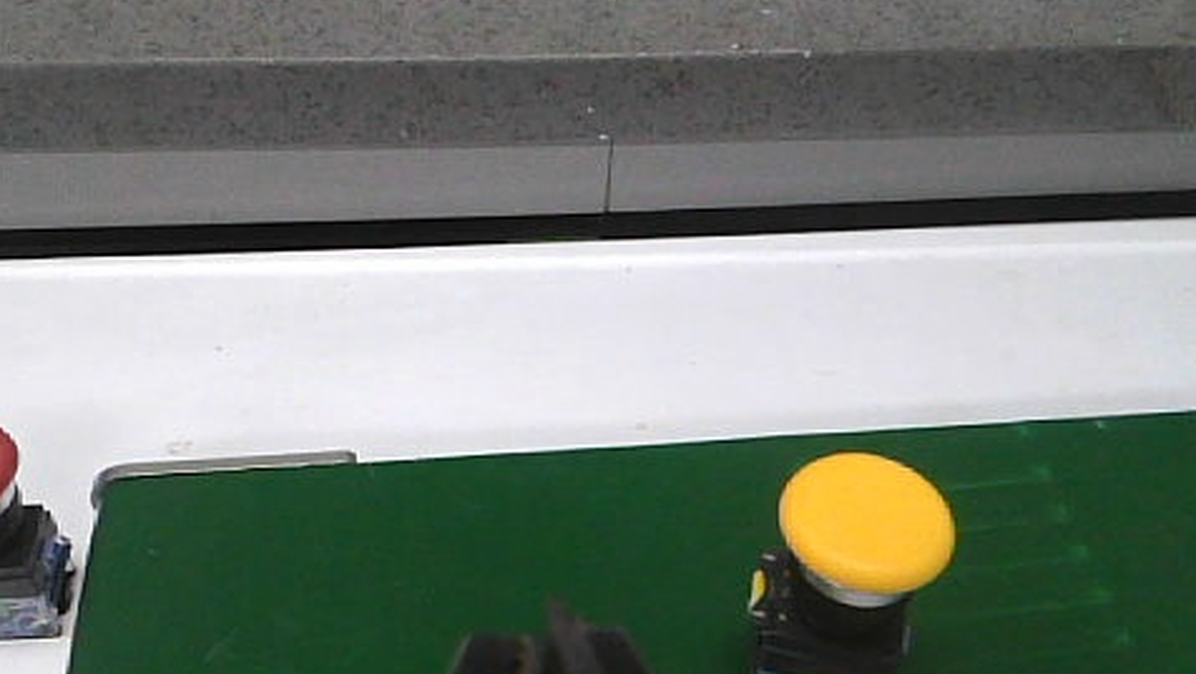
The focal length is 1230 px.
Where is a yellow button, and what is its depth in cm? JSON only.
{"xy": [868, 521], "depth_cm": 29.0}
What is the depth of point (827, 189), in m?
0.56
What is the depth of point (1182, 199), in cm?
58.5
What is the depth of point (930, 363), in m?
0.52
